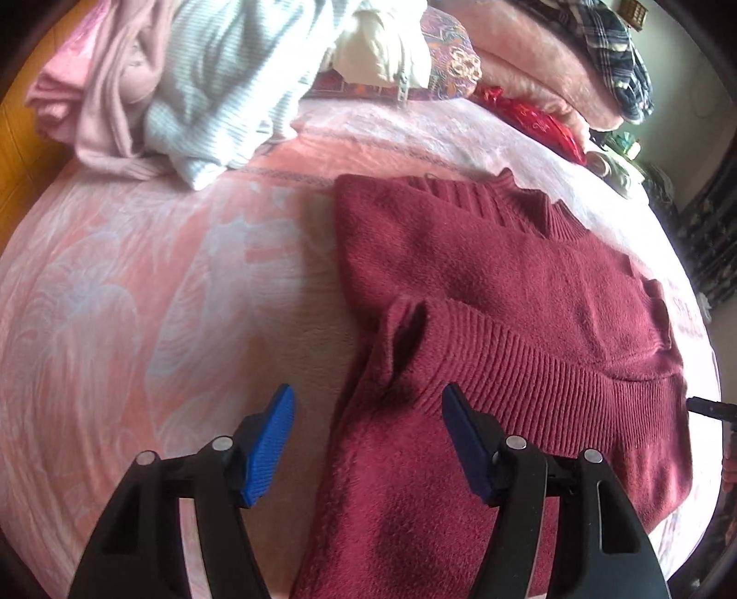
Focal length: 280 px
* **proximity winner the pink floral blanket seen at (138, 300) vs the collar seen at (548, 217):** pink floral blanket
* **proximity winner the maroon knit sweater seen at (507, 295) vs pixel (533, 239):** maroon knit sweater seen at (507, 295)
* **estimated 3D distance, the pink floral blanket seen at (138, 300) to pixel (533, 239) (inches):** 14
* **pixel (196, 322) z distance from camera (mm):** 169
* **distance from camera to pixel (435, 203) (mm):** 224
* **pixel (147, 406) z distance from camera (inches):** 5
